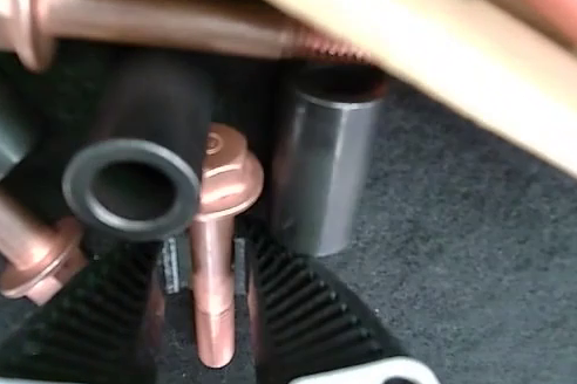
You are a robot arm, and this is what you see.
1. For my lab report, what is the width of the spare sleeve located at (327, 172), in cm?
1.8 cm
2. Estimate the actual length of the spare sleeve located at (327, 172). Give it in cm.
I'd put the spare sleeve located at (327, 172) at 3.8 cm.
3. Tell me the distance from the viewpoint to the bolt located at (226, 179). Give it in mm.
I'd estimate 100 mm.
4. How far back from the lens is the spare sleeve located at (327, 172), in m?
0.099 m, roughly.
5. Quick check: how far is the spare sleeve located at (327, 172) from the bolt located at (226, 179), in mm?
Straight line: 19 mm.
